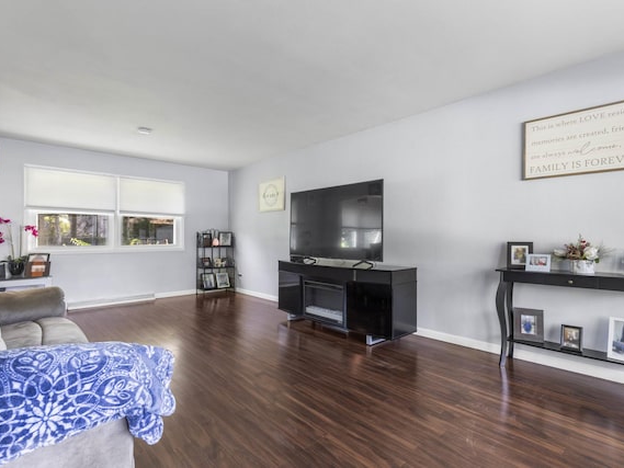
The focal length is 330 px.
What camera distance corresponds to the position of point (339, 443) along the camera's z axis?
1714 millimetres

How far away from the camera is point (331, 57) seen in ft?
8.11

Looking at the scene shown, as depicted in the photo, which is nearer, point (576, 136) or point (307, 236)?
point (576, 136)

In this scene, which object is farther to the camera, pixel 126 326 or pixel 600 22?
pixel 126 326

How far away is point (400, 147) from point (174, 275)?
4.49 meters

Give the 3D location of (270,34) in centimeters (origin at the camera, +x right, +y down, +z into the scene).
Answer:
(-27, -132, 220)

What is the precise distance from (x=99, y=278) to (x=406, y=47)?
5.29 metres

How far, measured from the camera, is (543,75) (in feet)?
8.83

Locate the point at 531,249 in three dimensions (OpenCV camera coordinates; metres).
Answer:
(1.83, 0.13, 2.71)

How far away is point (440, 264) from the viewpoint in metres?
3.35

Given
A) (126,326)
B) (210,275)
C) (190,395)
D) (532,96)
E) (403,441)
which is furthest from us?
(210,275)

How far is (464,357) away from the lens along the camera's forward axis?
2876mm

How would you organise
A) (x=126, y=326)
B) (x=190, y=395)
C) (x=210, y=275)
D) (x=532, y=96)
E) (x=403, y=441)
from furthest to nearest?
(x=210, y=275)
(x=126, y=326)
(x=532, y=96)
(x=190, y=395)
(x=403, y=441)

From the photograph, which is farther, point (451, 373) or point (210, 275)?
point (210, 275)

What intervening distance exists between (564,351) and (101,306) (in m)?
5.69

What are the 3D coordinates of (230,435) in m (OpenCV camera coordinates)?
(-0.44, 1.09, 1.80)

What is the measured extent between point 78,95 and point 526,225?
421cm

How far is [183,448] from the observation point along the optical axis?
1.70 m

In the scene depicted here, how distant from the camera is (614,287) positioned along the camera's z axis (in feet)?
7.03

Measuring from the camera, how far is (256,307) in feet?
16.4

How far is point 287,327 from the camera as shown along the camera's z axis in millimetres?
3963

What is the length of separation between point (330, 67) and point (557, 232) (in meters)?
2.26

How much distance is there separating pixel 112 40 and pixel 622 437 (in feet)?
12.7
